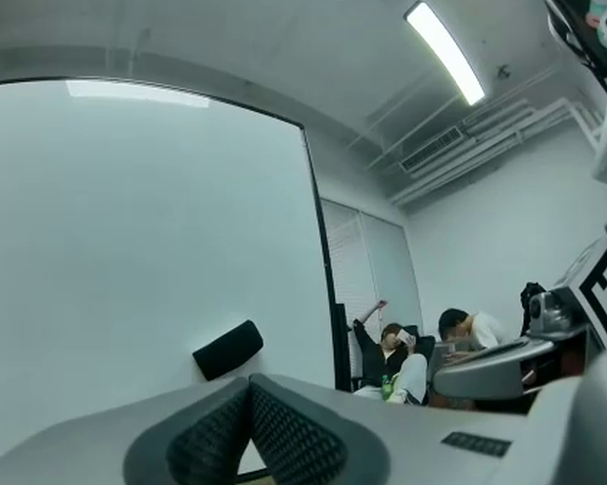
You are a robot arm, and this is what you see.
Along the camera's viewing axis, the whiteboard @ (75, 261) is 21 centimetres out.
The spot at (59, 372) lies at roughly 15 centimetres from the camera.
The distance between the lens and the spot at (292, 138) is 62 centimetres.
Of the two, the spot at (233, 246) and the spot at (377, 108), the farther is the spot at (377, 108).
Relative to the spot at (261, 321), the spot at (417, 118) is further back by 240 centimetres.
